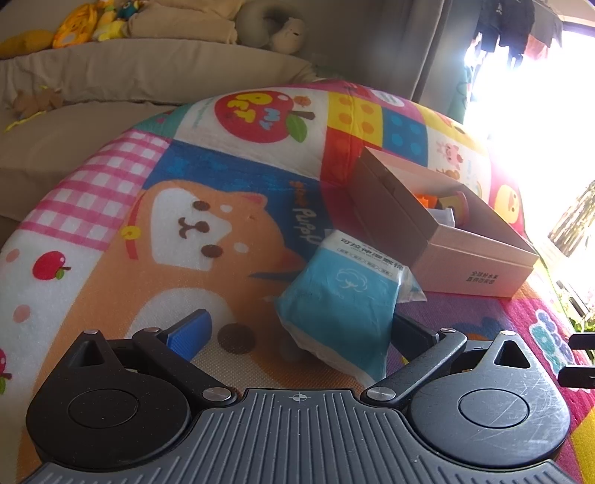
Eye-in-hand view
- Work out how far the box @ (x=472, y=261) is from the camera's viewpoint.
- 22 centimeters
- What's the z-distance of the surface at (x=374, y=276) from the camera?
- 16 centimeters
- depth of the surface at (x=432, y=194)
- 39 centimeters
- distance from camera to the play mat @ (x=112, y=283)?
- 15 centimeters
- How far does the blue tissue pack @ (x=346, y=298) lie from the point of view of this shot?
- 14 centimeters
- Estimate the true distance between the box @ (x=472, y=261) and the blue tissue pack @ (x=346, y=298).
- 16 centimeters
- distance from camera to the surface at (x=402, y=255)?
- 23 centimeters
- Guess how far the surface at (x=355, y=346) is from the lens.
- 13 centimeters
